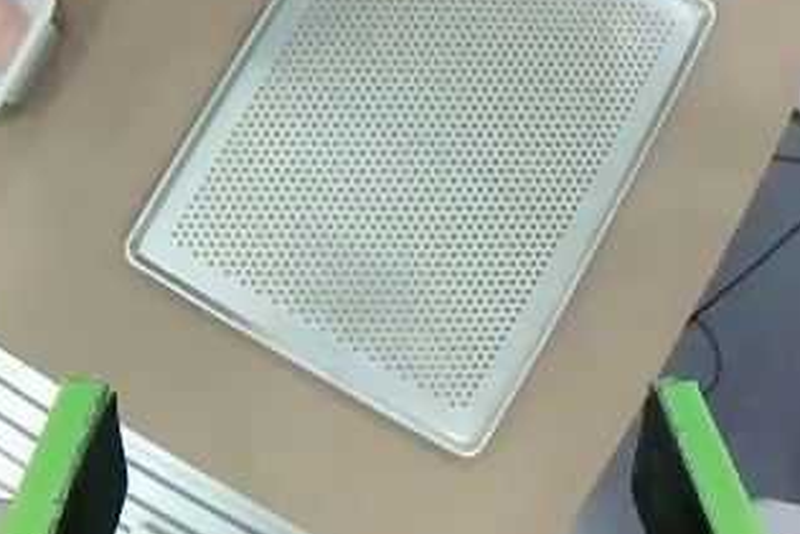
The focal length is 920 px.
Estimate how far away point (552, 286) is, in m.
0.68
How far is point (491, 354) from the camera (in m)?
0.67
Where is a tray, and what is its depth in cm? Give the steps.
Location: (425, 128)
Edges: (251, 32), (601, 238)
Apparent size = √((601 - 251)² + (238 - 32)²) = 406 px
Real size ≈ 31.1 cm
Depth = focal length · real size / apparent size = 920 · 31.1 / 406 = 70.5 cm
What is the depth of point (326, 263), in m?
0.68
